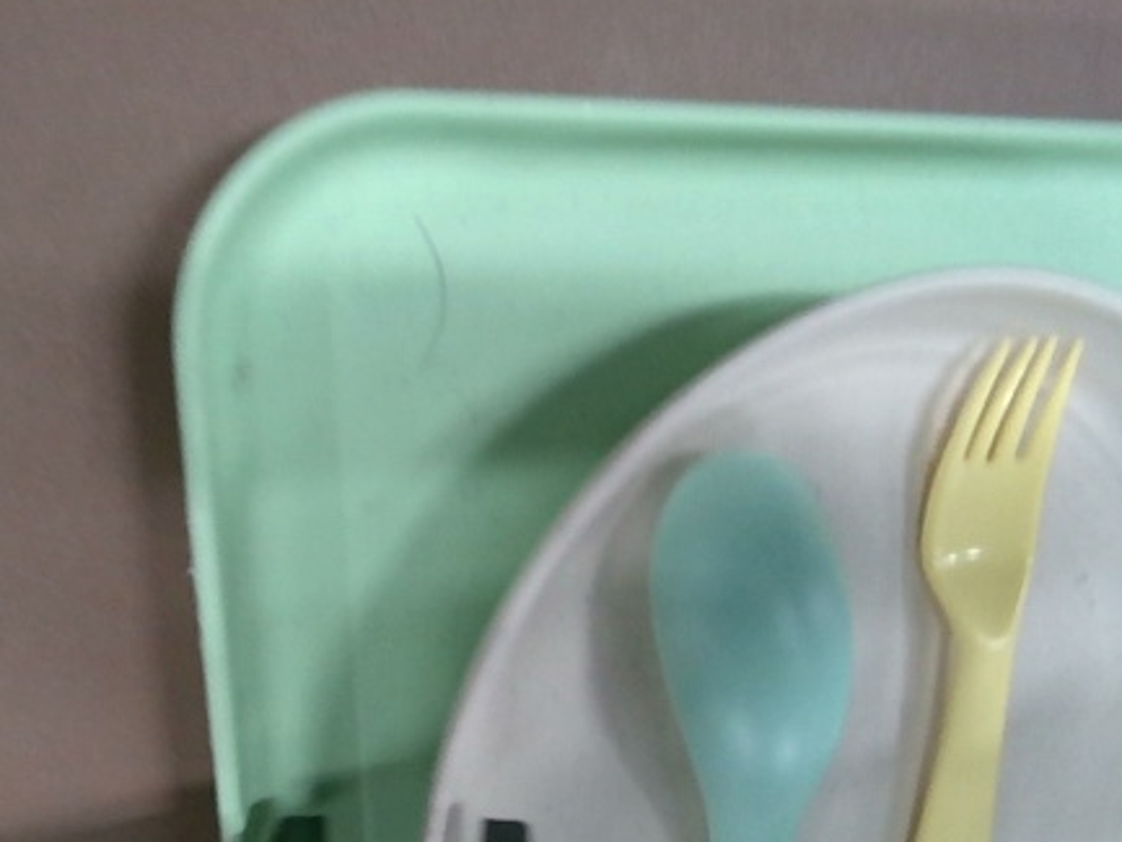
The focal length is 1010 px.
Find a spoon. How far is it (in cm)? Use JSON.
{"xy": [752, 625], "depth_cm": 16.4}
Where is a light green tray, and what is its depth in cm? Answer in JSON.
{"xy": [441, 294], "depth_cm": 14.7}
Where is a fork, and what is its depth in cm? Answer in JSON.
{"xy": [983, 506], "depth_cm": 17.5}
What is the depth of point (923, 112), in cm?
17.3
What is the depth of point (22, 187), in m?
0.13
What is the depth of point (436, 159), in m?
0.14
